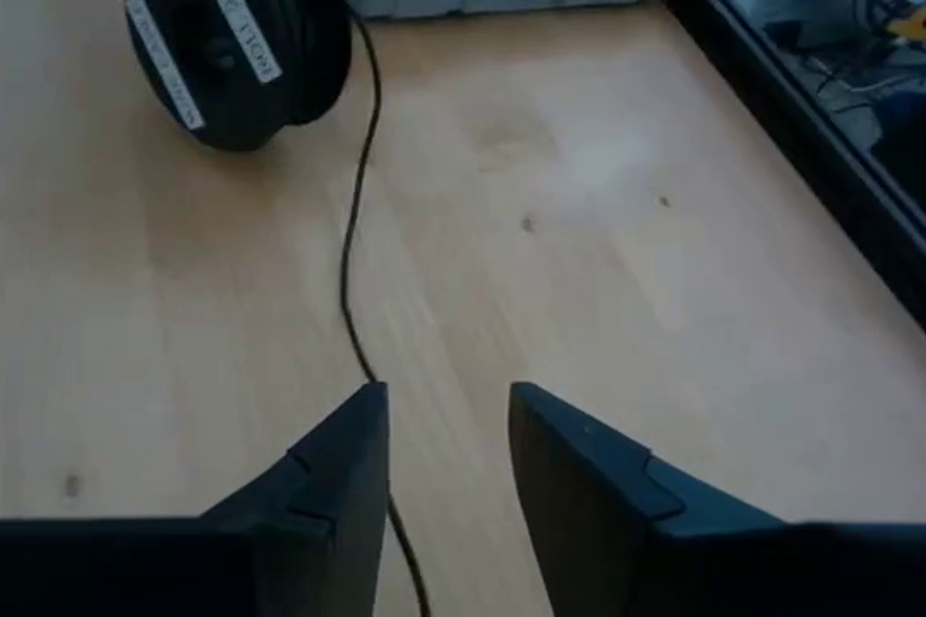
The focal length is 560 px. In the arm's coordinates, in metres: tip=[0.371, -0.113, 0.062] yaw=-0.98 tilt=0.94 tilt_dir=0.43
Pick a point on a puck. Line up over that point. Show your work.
Puck: at (240, 67)
Going straight down, the gripper lands at: (386, 490)
Gap right in the picture ≈ -0.056 m
Gap up in the picture ≈ 0.110 m
Picture right, in the arm's axes = (cos(yaw), sin(yaw)) = (cos(-0.98), sin(-0.98)) = (0.557, -0.830)
Picture up, in the arm's axes = (-sin(yaw), cos(yaw)) = (0.830, 0.557)
Move = gap right * picture right + gap up * picture up = -0.056 * (0.557, -0.830) + 0.110 * (0.830, 0.557) = (0.060, 0.108) m
Goal = tip + move = (0.371, -0.113) + (0.060, 0.108) = (0.431, -0.005) m
Distance to move = sqrt(0.060^2 + 0.108^2) = 0.124 m
Already lined up (within 0.02 m)? 0.124 >= 0.02, so no
